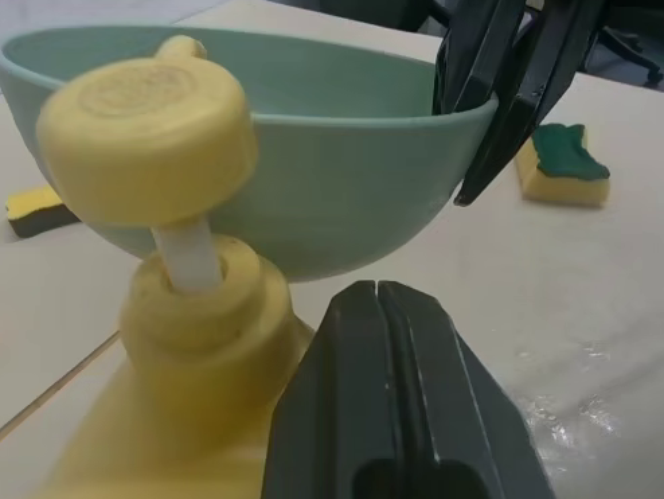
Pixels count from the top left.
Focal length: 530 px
**How far does the camera sit from the point at x=229, y=97? (Unit: m) Format: JSON**
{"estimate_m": 0.07}

**What's the z-distance of the point at x=571, y=307 from the camera? (Unit: m) Format: JSON**
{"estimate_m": 0.34}

**What's the range from the camera to the point at x=69, y=379? (Unit: m) Format: JSON**
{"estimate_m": 0.29}

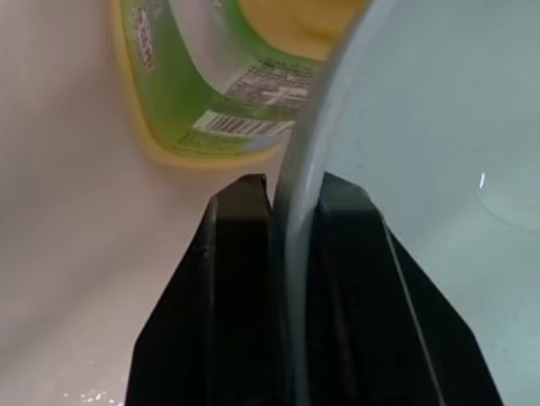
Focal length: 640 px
**How far does the camera sit from the point at x=344, y=83? (Unit: m) Format: JSON**
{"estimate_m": 0.07}

**What's the z-distance of the point at x=214, y=13 from the camera? (Unit: m) Format: JSON**
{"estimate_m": 0.16}

**What's the range from the camera to the point at x=59, y=109? (Unit: m) Format: JSON**
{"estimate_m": 0.26}

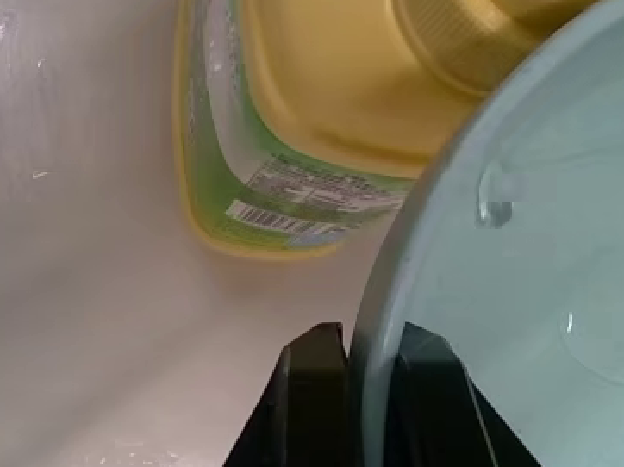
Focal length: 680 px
**How far does the camera sit from the point at x=14, y=6? (Unit: m) Format: JSON**
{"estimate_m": 0.26}

**What's the z-distance of the point at x=376, y=340 from the camera? (Unit: m) Format: JSON**
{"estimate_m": 0.08}

**What's the range from the camera to the point at x=361, y=317? (Unit: m) Format: JSON**
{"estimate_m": 0.08}

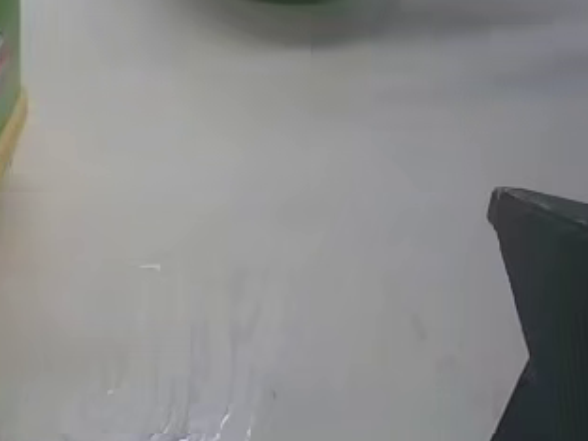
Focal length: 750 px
**How far does the camera sit from the point at x=360, y=404? (Unit: m) Format: JSON**
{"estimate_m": 0.24}

**What's the z-distance of the point at x=381, y=72 from the camera? (Unit: m) Format: JSON**
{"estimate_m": 0.36}

**What's the range from the camera to the point at x=132, y=330? (Unit: m) Format: JSON**
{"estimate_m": 0.23}

